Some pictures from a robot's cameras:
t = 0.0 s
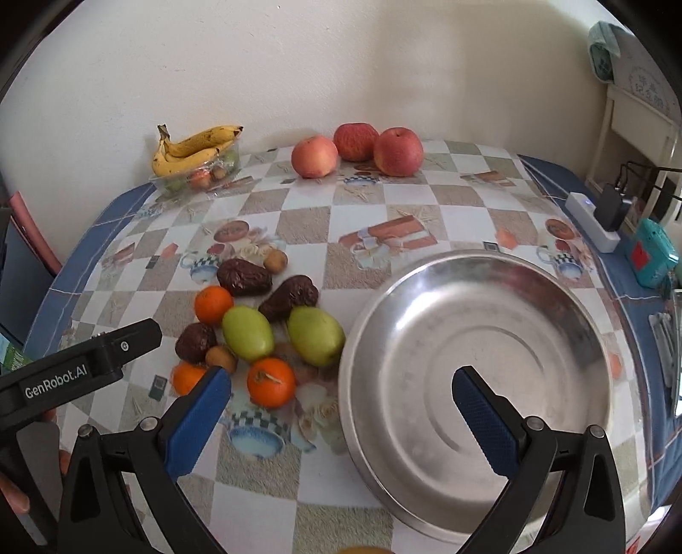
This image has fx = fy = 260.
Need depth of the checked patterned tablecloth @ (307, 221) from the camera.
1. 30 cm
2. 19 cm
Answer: 1
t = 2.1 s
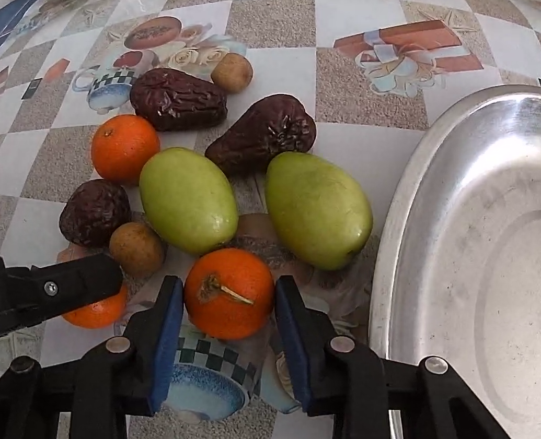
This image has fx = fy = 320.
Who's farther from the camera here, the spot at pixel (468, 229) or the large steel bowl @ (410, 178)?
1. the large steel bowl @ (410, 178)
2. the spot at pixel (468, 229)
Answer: 2
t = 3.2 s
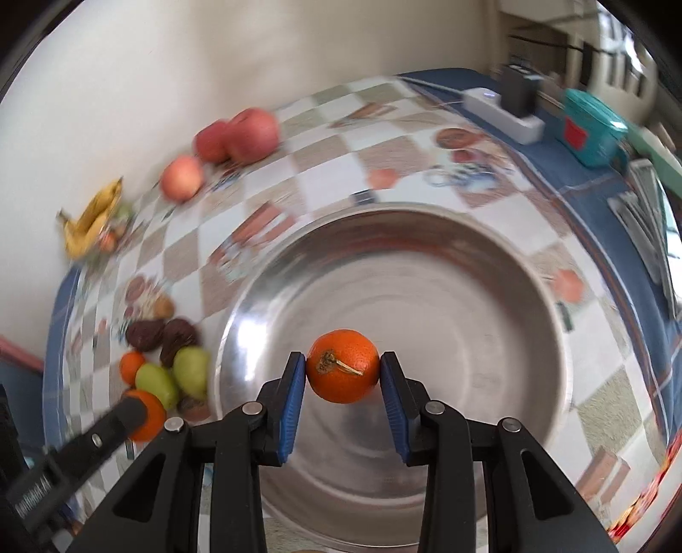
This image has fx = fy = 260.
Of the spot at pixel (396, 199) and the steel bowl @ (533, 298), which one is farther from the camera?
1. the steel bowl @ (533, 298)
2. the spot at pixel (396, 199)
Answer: 2
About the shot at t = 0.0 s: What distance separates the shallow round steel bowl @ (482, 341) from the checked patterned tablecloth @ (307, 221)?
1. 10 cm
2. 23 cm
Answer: 2
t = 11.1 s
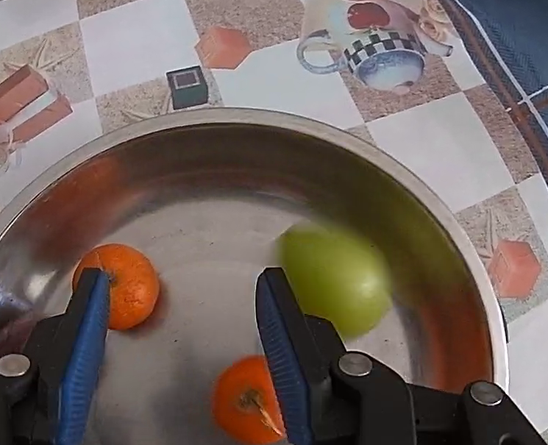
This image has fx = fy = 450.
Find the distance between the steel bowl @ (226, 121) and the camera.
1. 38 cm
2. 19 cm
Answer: 2
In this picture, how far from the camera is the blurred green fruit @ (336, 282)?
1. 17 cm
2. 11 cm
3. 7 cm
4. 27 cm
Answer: 1
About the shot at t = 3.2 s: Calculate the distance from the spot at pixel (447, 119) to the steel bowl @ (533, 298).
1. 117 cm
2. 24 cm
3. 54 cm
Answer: 2
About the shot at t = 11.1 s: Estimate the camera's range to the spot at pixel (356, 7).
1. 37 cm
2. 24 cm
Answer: 2
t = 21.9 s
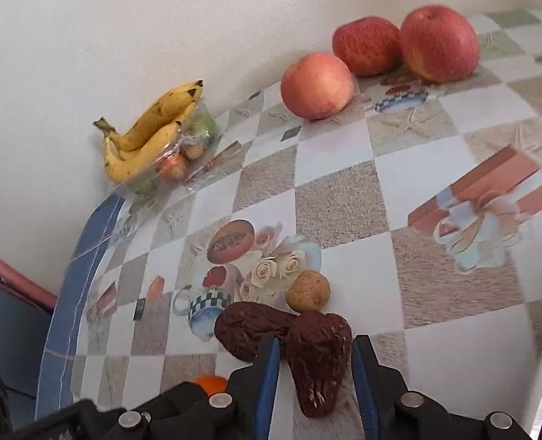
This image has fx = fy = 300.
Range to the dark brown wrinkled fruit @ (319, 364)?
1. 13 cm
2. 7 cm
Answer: 1
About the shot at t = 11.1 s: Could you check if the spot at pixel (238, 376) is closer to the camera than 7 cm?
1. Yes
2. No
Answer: 2
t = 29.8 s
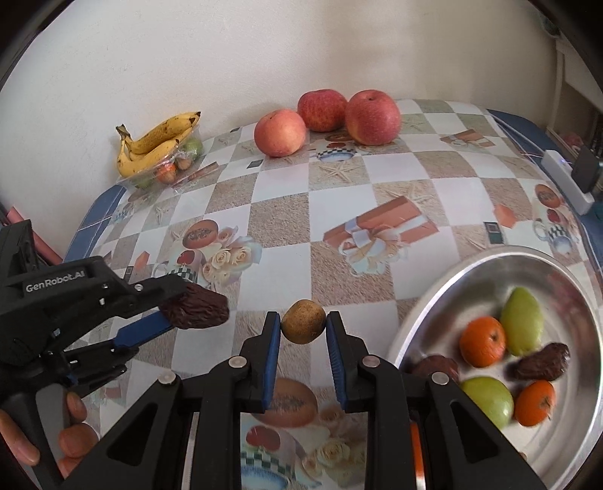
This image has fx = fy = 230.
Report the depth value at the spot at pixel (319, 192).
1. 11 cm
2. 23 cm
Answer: 2
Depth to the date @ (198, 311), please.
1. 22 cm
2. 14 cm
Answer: 2
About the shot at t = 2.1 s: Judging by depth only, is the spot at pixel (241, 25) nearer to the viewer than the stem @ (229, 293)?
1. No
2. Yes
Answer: 1
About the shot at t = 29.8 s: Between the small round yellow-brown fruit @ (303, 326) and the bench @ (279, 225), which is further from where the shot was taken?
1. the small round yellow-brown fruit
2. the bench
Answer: 2
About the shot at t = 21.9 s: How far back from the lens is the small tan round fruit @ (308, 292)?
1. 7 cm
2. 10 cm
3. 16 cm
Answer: 3
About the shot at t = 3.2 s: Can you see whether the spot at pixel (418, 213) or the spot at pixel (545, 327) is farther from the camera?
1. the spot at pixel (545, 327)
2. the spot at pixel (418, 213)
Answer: 2
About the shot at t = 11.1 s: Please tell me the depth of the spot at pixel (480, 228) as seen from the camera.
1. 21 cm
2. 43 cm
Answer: 1
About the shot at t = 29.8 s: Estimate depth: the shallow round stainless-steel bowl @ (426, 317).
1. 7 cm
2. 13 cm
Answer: 2
